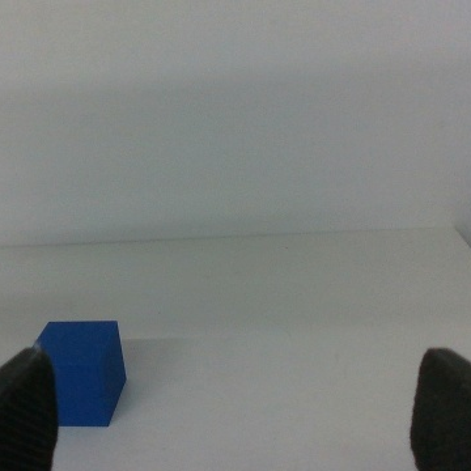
(1) Is 50 centimetres of forward travel enough to carry the fingertips beyond the point where they line up with the blue cube at (80, 344)? Answer yes or no.
Solution: Yes
(2) State whether the gripper appears to the left or right of the blue cube at (80, 344) in the photo.
Solution: right
